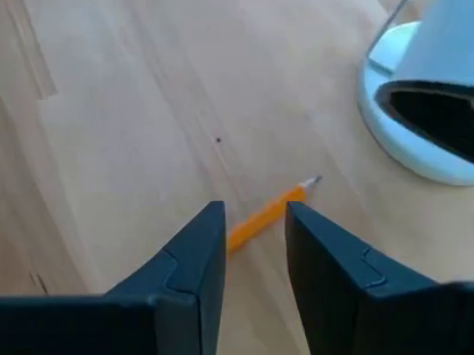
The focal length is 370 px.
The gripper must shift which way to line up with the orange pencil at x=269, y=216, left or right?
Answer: Easy: right.
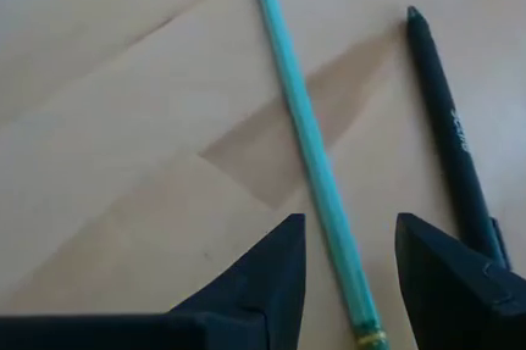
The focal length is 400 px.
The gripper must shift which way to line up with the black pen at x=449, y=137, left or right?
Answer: Easy: right.
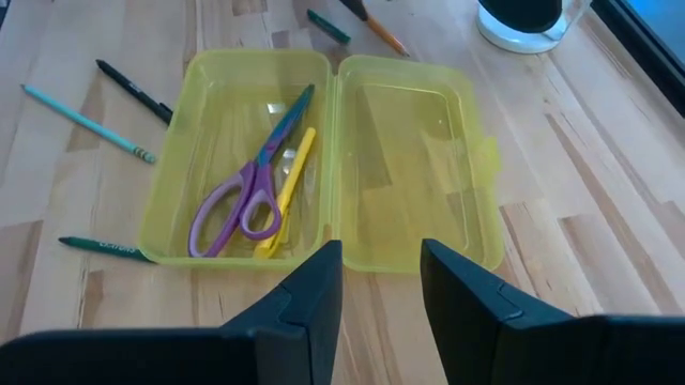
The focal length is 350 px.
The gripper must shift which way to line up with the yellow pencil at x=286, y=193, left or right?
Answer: Easy: left.
